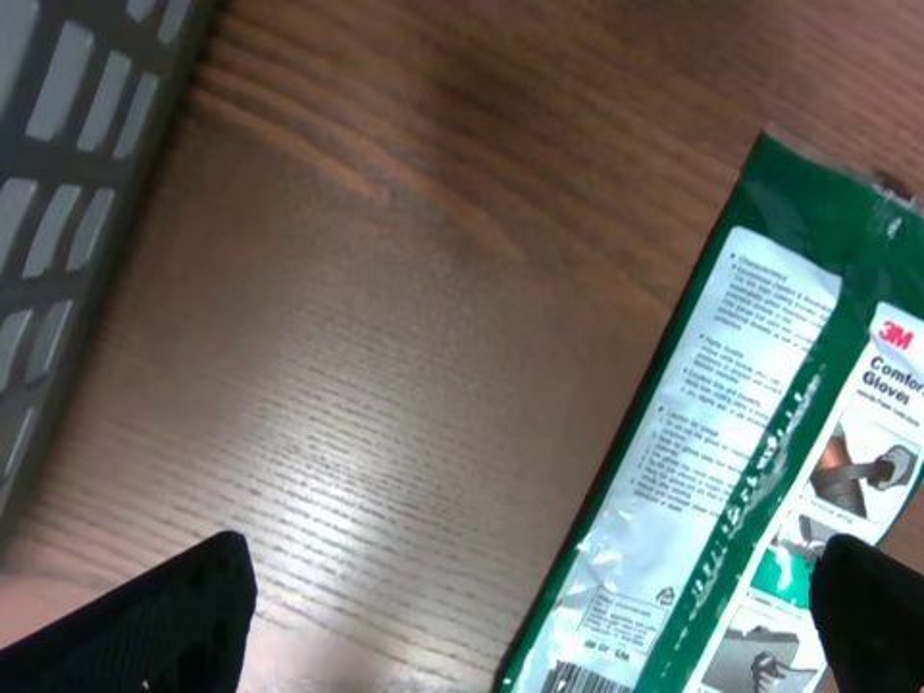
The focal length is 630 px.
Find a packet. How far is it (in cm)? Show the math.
Position in the image: (846, 308)
Endpoints: (630, 407), (882, 533)
Size in the image = √((882 − 630)² + (533 − 407)²) = 282 px
Actual size ≈ 12.5 cm
Distance from the camera = focal length × actual size ÷ size in the image = 630 × 12.5 ÷ 282 = 27.9 cm
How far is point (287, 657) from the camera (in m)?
0.264
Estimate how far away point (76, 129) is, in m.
0.155
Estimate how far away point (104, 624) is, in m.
0.066
